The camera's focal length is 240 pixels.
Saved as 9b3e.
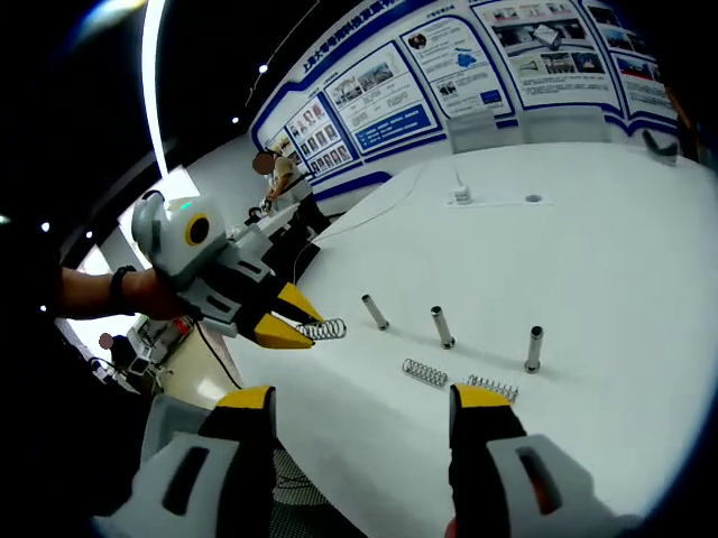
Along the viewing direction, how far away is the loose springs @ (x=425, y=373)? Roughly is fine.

23cm.

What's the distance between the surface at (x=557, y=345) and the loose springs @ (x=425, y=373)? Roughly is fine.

roughly 15cm

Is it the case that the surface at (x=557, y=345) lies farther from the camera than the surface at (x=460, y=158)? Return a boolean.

false

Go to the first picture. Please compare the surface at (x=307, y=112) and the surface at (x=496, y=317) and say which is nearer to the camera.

the surface at (x=496, y=317)

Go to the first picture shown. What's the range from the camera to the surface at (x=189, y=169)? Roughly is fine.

That's 325cm.

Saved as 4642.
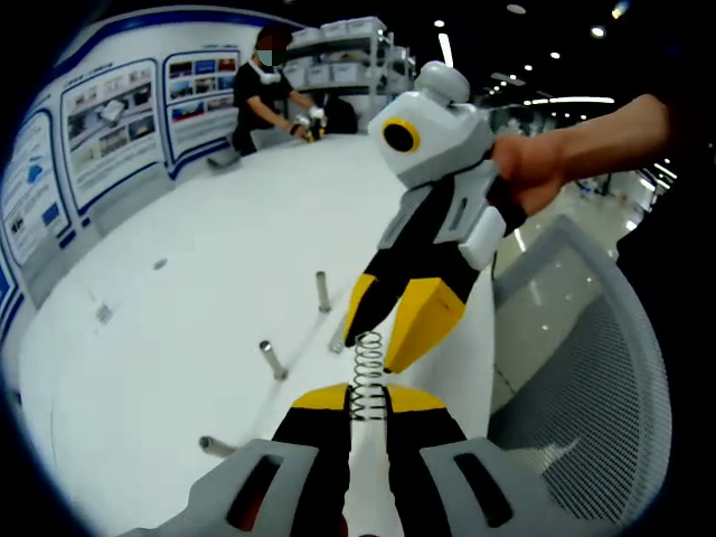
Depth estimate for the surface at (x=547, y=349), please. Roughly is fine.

22cm.

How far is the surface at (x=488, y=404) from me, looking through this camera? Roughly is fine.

It's roughly 20cm from the lens.

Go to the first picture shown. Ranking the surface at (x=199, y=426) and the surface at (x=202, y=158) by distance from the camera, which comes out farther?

The more distant is the surface at (x=202, y=158).

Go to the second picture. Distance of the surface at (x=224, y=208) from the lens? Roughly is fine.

Around 54cm.

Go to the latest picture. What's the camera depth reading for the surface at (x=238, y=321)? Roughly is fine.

I'd say 27cm.

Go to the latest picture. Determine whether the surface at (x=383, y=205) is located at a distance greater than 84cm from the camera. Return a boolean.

false

